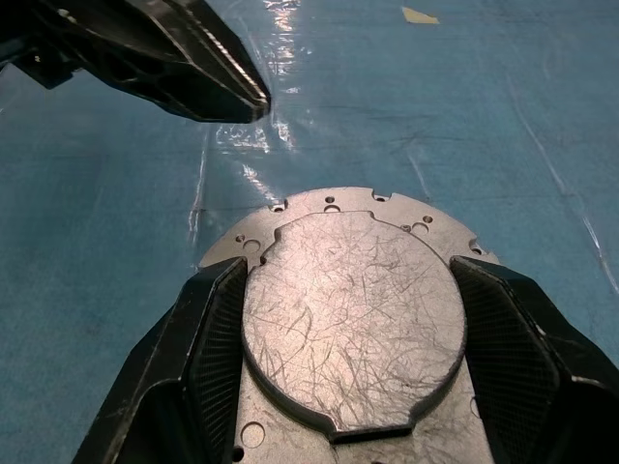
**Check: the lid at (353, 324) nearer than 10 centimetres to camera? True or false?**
True

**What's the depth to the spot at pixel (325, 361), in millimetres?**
About 78 millimetres

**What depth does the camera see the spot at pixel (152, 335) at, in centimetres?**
About 6.8 centimetres

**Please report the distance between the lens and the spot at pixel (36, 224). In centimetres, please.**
About 15.7 centimetres

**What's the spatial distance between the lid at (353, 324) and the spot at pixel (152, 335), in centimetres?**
About 4.1 centimetres

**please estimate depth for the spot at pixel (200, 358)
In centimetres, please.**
About 6.4 centimetres

